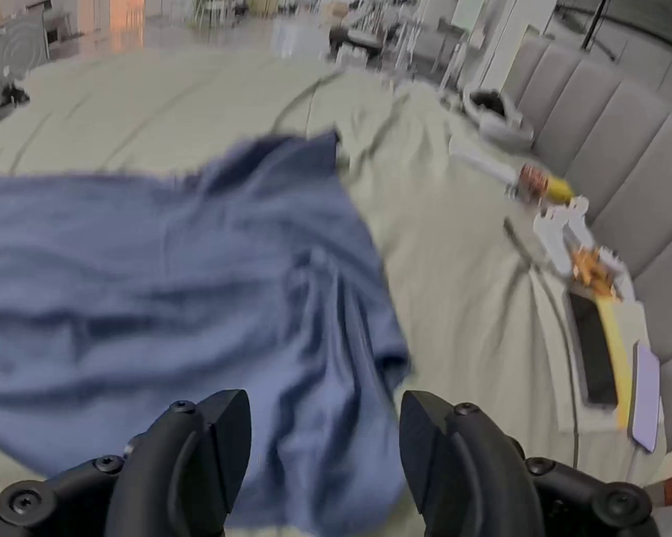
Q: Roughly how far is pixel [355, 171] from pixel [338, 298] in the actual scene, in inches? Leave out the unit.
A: 8.3
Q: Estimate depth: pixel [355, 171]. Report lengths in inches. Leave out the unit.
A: 14.9
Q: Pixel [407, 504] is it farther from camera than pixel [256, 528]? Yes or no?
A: yes
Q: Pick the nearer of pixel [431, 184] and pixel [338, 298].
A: pixel [338, 298]
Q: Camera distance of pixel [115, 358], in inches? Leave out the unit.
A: 6.6
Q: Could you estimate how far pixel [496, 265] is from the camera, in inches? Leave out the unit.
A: 13.1
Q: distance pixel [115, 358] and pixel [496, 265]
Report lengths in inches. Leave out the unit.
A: 15.8
